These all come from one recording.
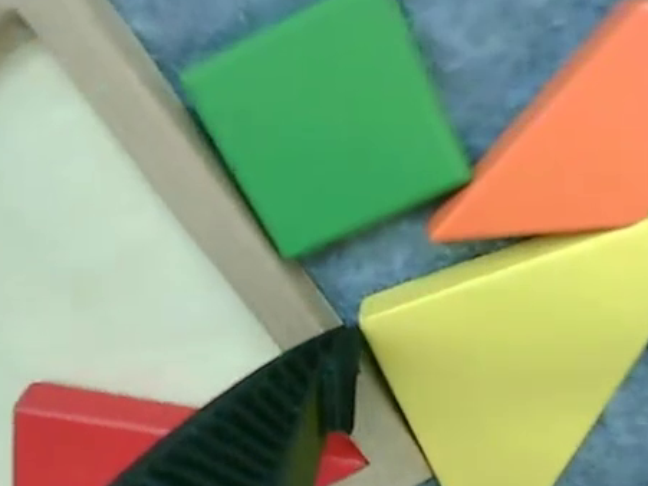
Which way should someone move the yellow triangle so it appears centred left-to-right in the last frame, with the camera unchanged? left
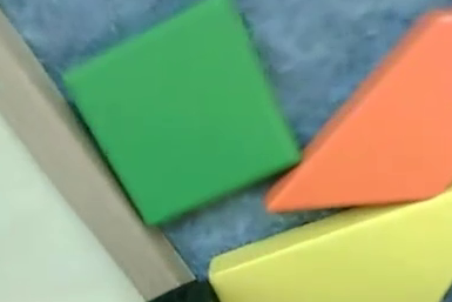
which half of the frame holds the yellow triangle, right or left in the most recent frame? right
